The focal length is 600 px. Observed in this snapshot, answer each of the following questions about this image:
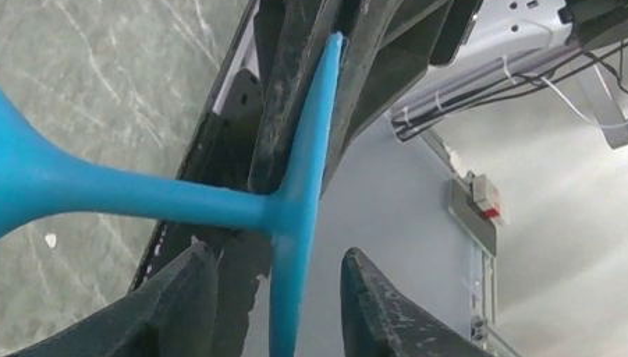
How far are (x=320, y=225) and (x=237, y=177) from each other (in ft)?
0.423

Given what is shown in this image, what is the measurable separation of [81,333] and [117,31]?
521 millimetres

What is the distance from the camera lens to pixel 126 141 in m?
0.521

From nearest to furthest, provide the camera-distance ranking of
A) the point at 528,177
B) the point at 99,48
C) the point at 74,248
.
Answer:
1. the point at 74,248
2. the point at 99,48
3. the point at 528,177

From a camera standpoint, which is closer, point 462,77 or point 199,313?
point 199,313

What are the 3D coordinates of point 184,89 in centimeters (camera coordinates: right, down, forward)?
(-13.0, -8.8, 60.0)

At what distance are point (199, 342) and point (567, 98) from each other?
80.2 centimetres

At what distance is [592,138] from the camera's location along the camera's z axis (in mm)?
1141

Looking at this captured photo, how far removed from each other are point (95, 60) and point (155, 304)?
1.565 feet

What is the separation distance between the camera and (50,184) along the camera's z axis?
117 mm

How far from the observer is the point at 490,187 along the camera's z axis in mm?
1046

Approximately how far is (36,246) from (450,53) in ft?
1.157

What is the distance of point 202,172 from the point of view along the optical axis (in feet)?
1.872

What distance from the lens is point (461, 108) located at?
857 mm

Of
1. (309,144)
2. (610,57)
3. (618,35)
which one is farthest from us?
(610,57)

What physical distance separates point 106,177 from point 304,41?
49 mm

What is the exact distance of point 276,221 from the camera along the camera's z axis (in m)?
0.121

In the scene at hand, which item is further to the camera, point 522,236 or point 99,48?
point 522,236

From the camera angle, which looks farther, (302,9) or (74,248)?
(74,248)

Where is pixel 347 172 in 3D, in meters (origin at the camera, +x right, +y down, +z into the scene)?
(0.042, -0.008, 0.768)

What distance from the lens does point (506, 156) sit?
1.205 metres

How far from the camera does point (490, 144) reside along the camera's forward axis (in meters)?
1.179

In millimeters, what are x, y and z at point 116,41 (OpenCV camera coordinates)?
(-183, -127, 554)
